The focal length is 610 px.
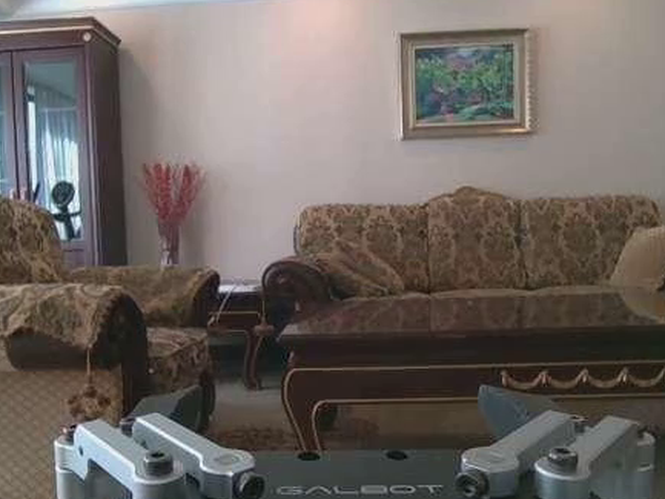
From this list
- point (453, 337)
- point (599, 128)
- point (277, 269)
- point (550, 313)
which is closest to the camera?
point (453, 337)

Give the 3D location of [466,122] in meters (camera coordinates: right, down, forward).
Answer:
(0.810, -0.775, 3.732)

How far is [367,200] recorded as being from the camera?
376.4 cm

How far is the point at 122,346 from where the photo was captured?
5.163ft

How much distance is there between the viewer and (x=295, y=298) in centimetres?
288.2

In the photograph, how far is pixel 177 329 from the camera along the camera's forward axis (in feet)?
7.199

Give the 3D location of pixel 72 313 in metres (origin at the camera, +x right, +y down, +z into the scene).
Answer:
(-0.619, 0.154, 1.414)

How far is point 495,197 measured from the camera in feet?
11.632

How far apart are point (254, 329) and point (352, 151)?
54.11 inches

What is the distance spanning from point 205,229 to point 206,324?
1.450 m

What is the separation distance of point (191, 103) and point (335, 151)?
0.959 meters

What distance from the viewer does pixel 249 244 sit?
12.441 feet

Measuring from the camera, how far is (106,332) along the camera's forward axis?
146.0 cm

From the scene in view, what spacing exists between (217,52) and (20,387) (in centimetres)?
275.7

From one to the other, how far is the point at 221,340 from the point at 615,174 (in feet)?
8.459

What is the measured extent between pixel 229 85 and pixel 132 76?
0.625 metres

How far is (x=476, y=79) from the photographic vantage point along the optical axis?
3.720 metres

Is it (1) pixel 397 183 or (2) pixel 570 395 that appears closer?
(2) pixel 570 395

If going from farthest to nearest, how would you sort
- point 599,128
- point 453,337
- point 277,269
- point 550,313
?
point 599,128, point 277,269, point 550,313, point 453,337

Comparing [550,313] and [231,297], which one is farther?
[231,297]

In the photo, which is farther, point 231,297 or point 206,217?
point 206,217

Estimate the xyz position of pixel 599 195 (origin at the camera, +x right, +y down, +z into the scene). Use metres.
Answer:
(1.515, -0.304, 3.498)

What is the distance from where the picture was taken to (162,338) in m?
1.965
